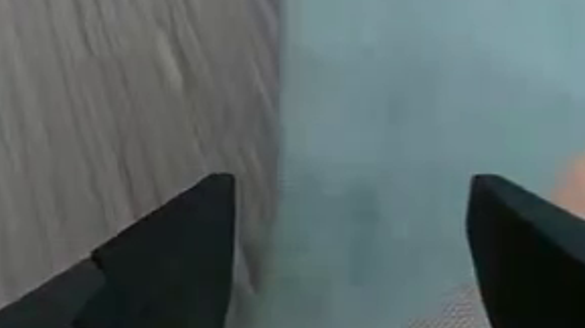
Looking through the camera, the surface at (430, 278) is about 5.8 inches away.
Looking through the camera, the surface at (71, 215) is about 5.5 inches away.
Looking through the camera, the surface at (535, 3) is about 6.8 inches away.
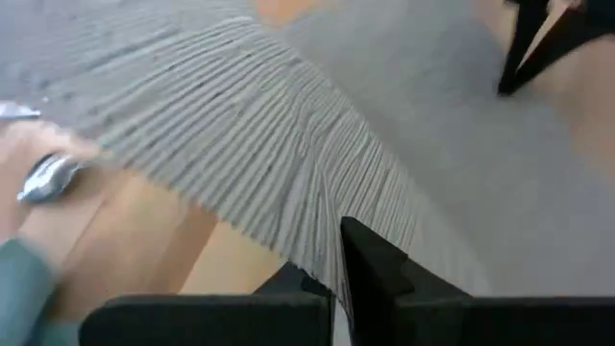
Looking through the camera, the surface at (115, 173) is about 10.0 inches away.
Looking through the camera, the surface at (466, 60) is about 10.7 inches away.
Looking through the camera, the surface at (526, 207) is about 9.7 inches away.
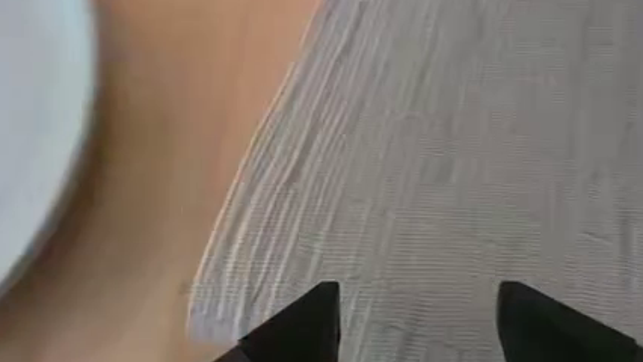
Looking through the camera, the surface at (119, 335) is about 6.1 inches away.
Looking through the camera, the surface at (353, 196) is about 6.1 inches away.
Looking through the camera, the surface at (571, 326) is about 3.0 inches away.
